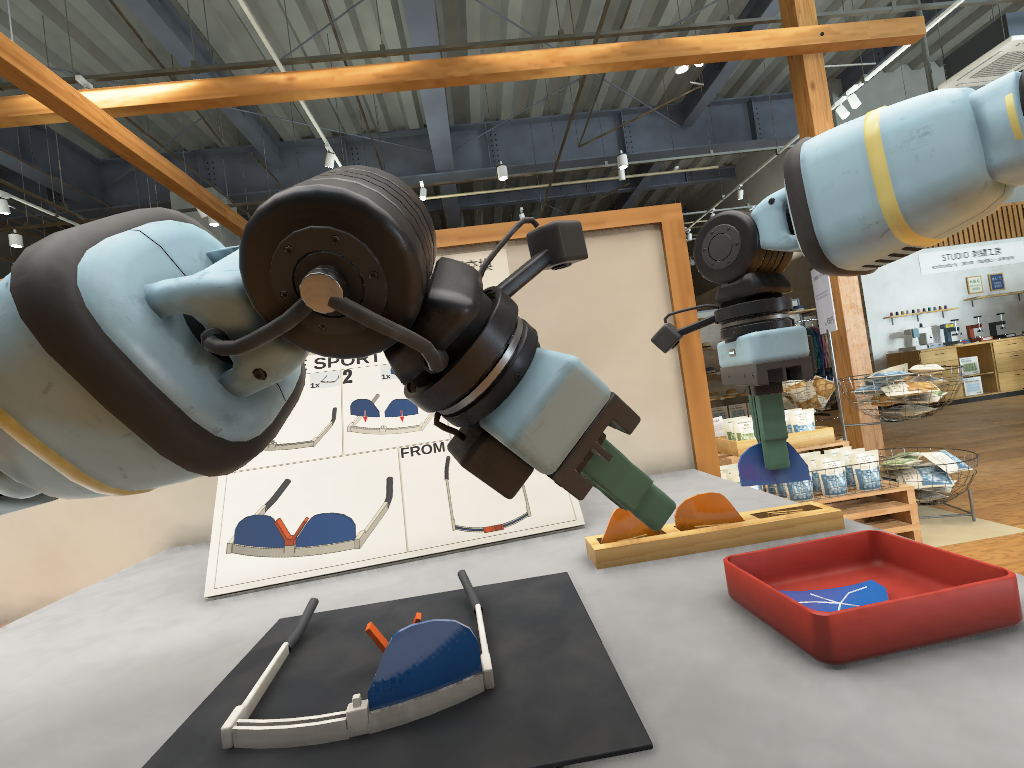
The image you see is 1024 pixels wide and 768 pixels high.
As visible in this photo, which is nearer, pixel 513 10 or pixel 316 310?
pixel 316 310

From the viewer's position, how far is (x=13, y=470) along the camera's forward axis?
8.02 inches

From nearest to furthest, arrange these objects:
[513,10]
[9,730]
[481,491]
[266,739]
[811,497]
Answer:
[266,739] → [9,730] → [481,491] → [811,497] → [513,10]

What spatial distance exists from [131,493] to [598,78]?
8.519 meters

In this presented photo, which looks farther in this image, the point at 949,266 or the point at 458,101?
the point at 949,266

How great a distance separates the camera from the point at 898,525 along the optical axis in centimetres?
244.5

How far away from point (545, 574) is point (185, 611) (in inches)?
14.36

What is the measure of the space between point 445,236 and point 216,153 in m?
8.937

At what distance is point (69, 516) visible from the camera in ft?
2.527

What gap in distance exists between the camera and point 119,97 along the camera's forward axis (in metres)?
2.917

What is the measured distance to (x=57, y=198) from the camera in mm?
7488

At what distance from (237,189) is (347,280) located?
30.245 feet

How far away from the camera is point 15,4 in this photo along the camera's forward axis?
472.7 cm

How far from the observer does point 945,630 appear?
26.3cm

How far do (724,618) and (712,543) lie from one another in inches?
5.17

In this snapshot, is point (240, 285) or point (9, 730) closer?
point (240, 285)

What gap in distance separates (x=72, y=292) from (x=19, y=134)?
30.510ft

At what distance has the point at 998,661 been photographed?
24.5 centimetres

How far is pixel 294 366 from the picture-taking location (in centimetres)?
20.4

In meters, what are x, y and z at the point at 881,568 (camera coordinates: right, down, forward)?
(0.278, 0.139, 0.356)

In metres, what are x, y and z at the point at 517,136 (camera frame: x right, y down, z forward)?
(0.093, -4.172, 7.991)

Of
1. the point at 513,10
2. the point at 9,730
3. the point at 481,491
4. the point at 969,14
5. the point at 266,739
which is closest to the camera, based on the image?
the point at 266,739

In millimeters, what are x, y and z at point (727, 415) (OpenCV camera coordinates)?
(3568, 521, 7848)
